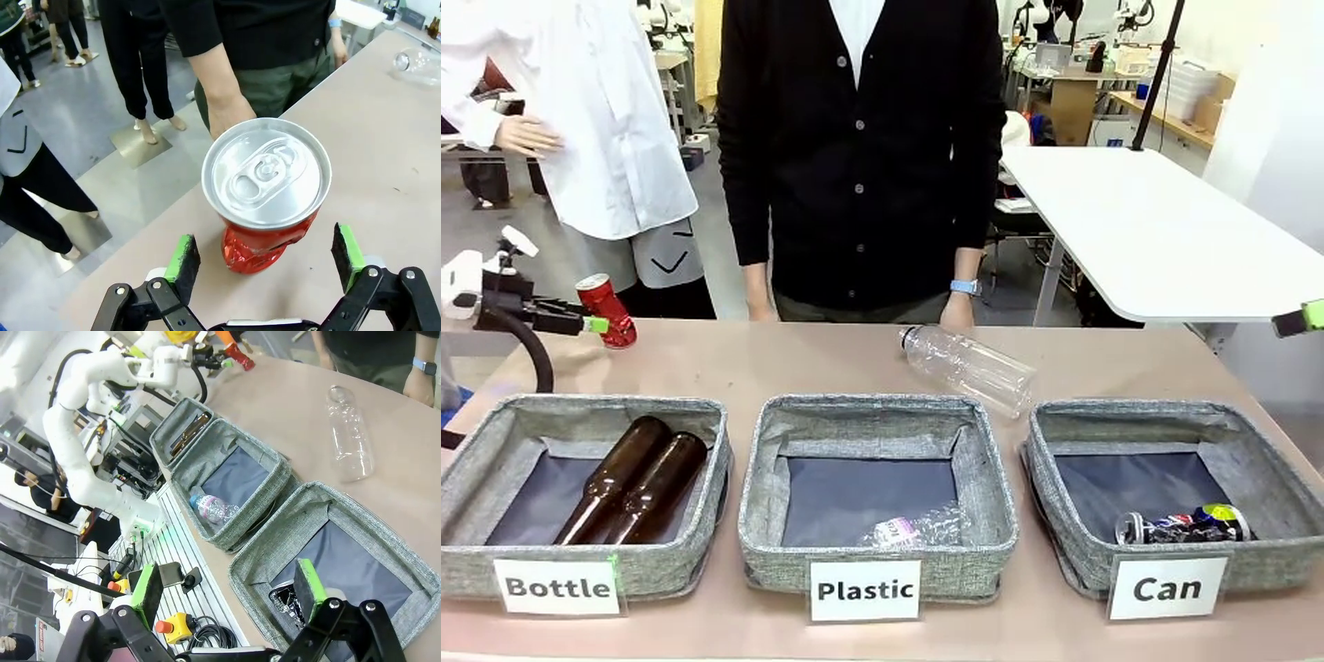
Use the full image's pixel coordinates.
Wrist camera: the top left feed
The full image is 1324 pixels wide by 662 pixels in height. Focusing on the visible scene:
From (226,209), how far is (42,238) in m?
1.070

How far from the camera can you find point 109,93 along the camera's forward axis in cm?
188.9

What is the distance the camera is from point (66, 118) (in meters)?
1.711

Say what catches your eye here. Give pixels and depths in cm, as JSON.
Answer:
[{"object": "red crushed can", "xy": [265, 186], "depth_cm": 9.4}]

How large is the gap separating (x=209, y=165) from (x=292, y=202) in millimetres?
38

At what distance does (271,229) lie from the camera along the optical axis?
85mm

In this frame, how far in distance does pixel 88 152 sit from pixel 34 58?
272.6 centimetres

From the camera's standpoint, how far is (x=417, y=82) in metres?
0.422

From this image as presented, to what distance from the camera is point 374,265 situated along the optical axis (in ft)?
0.277

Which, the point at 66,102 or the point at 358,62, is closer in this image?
the point at 358,62

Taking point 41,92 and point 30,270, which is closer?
point 30,270

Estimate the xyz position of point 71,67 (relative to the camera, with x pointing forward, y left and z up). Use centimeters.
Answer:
(231.3, 170.1, 116.0)

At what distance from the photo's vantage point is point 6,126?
0.513m

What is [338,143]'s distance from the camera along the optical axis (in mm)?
281

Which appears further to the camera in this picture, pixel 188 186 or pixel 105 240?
pixel 188 186

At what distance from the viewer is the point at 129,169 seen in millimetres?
1370

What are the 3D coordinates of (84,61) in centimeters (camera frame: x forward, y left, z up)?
(229.5, 151.1, 119.0)

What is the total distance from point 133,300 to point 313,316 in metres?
0.142
